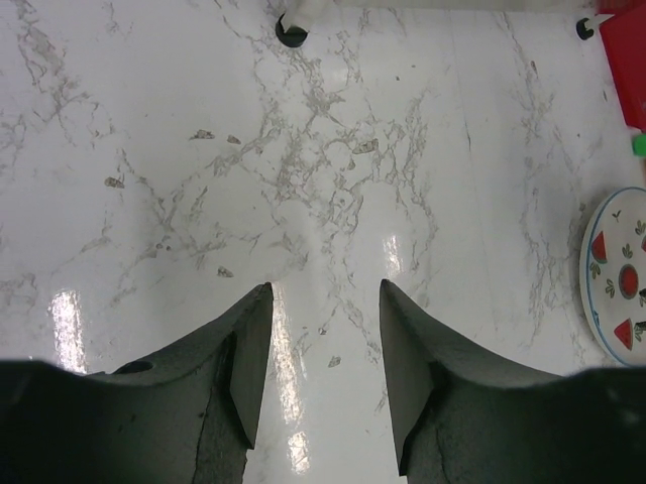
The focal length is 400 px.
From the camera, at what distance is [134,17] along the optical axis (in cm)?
24.5

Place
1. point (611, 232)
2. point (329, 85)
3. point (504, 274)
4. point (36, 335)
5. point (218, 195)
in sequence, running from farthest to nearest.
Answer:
1. point (611, 232)
2. point (504, 274)
3. point (329, 85)
4. point (218, 195)
5. point (36, 335)

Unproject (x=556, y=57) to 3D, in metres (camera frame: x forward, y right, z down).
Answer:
(0.434, 0.253, -0.206)

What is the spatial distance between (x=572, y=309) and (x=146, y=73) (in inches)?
17.62

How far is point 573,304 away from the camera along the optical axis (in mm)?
418

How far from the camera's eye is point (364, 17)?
0.323 m

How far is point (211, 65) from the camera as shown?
0.265 m

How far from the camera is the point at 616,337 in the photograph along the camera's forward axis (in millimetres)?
436

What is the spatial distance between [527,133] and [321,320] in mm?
292

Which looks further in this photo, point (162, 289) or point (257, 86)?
point (257, 86)

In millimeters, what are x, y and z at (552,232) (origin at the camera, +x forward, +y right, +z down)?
(410, 234, -12)

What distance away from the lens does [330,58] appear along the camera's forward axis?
0.306 meters

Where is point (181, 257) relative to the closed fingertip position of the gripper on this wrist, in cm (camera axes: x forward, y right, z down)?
(9.9, -9.1, -1.0)

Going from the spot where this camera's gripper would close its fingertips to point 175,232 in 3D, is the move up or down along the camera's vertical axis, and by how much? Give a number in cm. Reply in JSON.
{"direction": "up", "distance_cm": 2.6}

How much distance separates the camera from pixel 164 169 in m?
0.247

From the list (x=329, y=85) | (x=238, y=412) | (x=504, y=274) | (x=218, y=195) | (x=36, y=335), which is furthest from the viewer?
(x=504, y=274)

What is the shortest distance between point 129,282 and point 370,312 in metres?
0.170

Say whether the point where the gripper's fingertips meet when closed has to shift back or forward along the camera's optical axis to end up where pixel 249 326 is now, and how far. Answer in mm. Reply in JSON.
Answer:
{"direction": "back", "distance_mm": 43}

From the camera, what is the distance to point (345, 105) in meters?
0.309

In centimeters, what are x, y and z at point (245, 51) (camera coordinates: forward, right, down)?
(27.6, -5.8, -13.4)

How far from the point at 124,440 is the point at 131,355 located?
8.19 inches

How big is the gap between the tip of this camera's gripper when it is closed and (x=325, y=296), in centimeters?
14.3

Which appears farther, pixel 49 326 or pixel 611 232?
pixel 611 232

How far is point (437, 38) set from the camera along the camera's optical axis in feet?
1.170

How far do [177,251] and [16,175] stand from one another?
93mm

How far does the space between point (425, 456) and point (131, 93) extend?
0.254 meters

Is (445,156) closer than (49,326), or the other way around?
(49,326)
